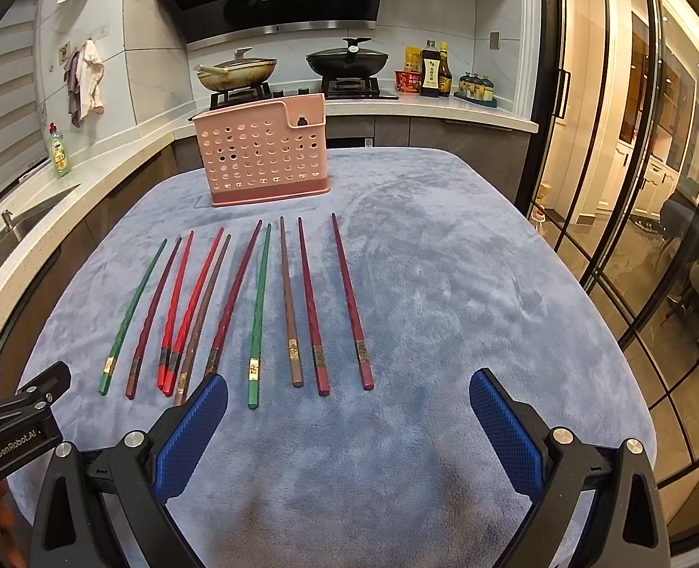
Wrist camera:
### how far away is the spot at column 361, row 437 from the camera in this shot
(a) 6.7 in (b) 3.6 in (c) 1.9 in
a

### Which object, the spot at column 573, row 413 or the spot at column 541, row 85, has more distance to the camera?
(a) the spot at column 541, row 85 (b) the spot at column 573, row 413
a

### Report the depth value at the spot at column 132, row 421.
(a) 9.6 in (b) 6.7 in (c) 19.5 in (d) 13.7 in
b

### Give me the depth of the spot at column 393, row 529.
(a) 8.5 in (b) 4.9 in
b

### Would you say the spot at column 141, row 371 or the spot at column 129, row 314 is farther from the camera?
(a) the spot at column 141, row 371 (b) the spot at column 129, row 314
b

